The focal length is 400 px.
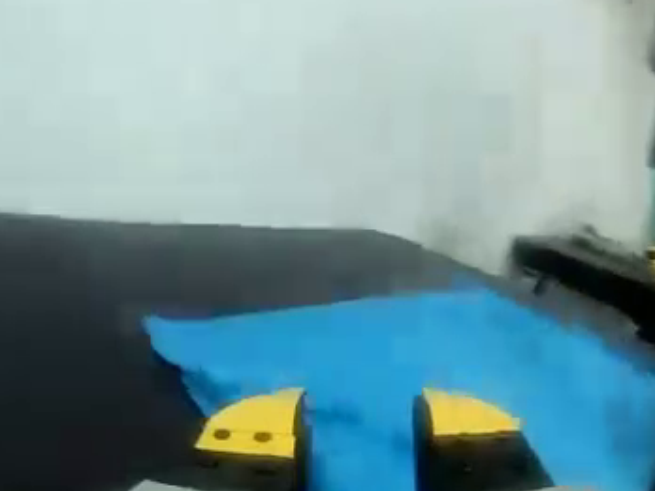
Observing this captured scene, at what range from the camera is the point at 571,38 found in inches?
40.34

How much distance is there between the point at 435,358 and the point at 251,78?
1.558 feet

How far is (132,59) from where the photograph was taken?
1.492ft

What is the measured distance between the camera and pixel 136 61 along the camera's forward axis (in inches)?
18.07

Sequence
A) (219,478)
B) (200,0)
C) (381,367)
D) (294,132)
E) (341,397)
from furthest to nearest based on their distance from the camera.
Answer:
1. (294,132)
2. (200,0)
3. (381,367)
4. (341,397)
5. (219,478)

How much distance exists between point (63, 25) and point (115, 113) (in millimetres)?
151

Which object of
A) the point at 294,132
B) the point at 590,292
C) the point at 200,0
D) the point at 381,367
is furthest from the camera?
the point at 590,292

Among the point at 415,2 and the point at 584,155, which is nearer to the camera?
the point at 415,2

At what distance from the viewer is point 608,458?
22.0 cm

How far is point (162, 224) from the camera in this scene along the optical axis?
1.819 feet

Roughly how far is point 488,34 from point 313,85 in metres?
0.519

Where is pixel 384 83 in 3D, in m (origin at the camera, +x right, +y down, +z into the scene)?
(0.106, -0.310, 0.715)

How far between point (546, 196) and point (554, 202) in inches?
3.31

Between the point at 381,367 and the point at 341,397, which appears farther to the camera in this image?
the point at 381,367

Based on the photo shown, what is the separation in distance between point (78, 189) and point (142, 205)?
4.07 inches

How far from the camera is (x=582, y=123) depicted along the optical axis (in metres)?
1.248

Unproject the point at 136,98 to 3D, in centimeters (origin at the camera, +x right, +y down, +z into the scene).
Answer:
(-27.0, -19.5, 48.1)

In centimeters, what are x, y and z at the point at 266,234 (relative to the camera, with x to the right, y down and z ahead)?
(-9.9, -1.8, 64.1)

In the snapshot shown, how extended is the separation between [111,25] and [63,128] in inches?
5.96

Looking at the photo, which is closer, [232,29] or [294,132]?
[232,29]

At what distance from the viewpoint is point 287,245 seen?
60.7 cm

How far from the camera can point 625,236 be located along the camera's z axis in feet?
6.279

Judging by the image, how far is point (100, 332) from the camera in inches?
10.69
